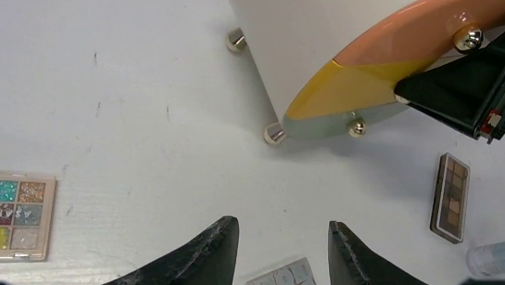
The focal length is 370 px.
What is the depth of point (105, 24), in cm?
37.6
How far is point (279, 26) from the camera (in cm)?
29.6
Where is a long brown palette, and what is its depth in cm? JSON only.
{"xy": [450, 195], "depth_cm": 52.1}
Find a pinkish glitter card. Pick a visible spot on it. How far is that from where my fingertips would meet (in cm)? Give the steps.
Where the fingertips would meet: at (280, 227), depth ≈ 14.9 cm
Pinkish glitter card: at (24, 215), depth ≈ 29.2 cm
Ahead = object depth - fingertip depth = 29.2 - 14.9 = 14.3 cm
Right of the fingertips ≈ -21.4 cm
Down from the fingertips ≈ 0.7 cm
Straight-line distance = √(ahead² + right² + down²) = √(14.3² + (-21.4)² + 0.7²) = 25.7 cm
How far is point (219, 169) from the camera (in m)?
0.383
